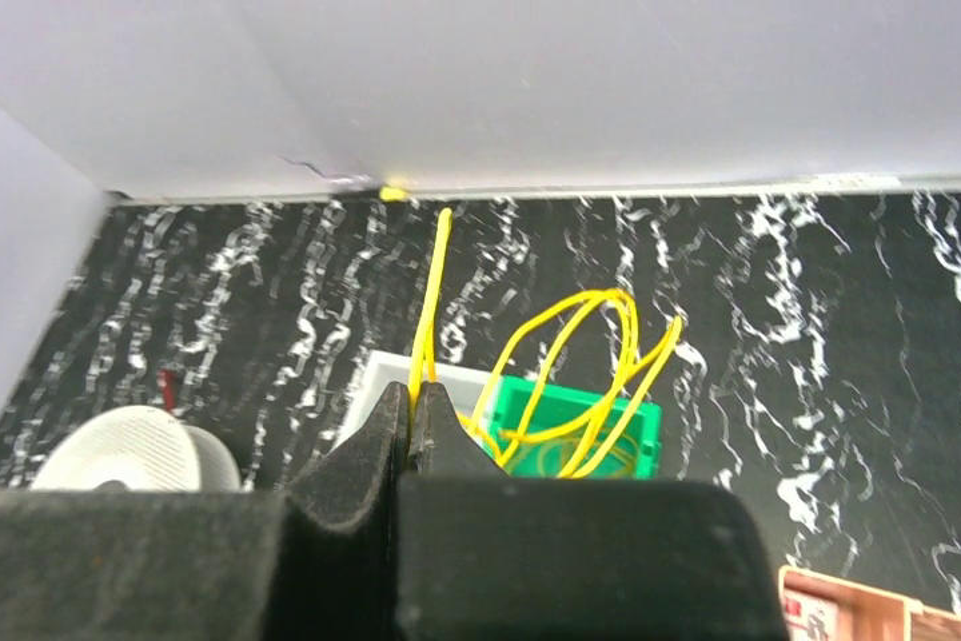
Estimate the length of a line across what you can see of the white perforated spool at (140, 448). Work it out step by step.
True span: about 16.3 cm
Endpoints: (55, 448), (226, 448)
Span in pixels = 226 - 55 = 171 px
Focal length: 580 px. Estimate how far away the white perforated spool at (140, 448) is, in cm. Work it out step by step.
Depth = focal length * true span / span in pixels = 580 * 16.3 / 171 = 55.3 cm
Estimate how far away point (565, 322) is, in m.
0.553
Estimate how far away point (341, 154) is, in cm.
67.8
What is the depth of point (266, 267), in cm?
69.4
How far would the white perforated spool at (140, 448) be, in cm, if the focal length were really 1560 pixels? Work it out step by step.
Depth = focal length * true span / span in pixels = 1560 * 16.3 / 171 = 148.7 cm
